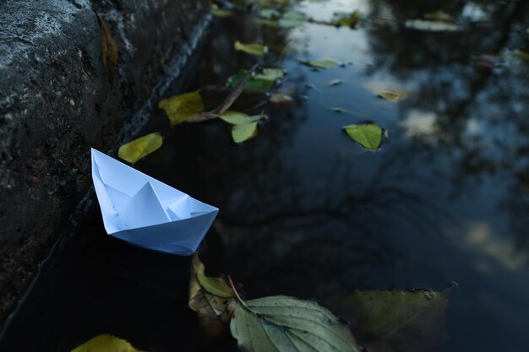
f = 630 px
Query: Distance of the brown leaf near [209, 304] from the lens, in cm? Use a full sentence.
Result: The z-distance from the camera to the brown leaf near [209, 304] is 54.8 cm.
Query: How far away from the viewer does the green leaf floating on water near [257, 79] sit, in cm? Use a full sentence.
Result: The camera depth at the green leaf floating on water near [257, 79] is 88.0 cm.
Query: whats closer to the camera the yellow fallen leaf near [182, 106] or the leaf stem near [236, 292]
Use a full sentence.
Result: The nearer to the camera, of the yellow fallen leaf near [182, 106] and the leaf stem near [236, 292], is the leaf stem.
